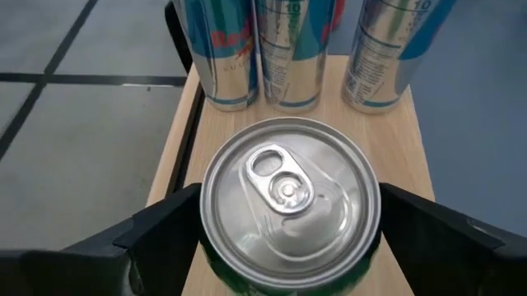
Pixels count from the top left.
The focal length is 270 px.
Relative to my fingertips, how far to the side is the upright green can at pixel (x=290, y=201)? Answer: left: 0.2 centimeters
